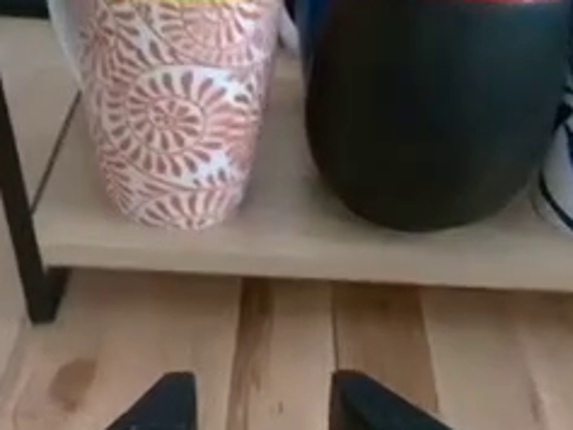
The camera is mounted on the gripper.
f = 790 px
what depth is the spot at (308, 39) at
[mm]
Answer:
approximately 418mm
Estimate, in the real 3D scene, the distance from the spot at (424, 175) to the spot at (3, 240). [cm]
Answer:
approximately 21.8cm
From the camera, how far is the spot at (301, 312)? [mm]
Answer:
approximately 376mm
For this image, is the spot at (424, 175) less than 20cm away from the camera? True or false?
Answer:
false
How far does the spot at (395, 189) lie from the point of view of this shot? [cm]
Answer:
approximately 33.4cm
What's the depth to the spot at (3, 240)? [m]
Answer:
approximately 0.400m
